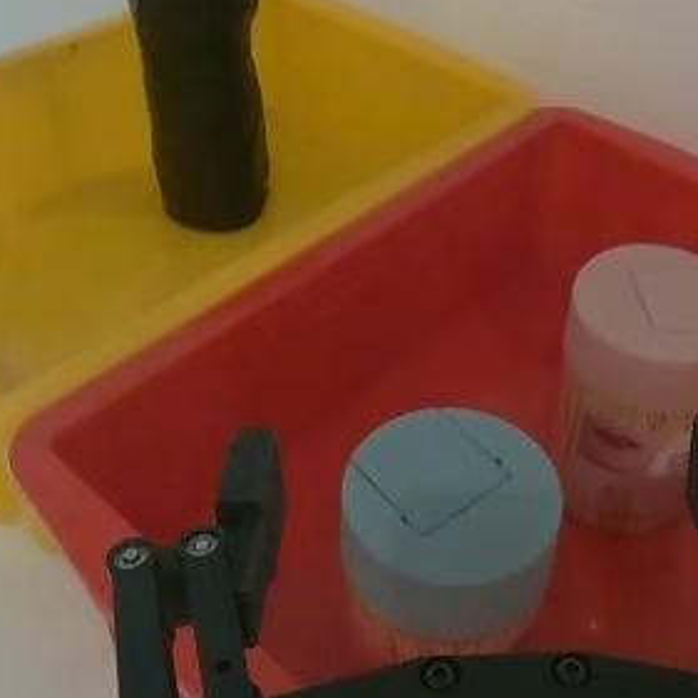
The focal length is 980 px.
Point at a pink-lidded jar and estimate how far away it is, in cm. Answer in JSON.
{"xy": [657, 319], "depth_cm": 26.4}
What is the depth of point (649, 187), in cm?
35.3
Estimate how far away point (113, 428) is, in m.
0.256
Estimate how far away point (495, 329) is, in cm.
37.2
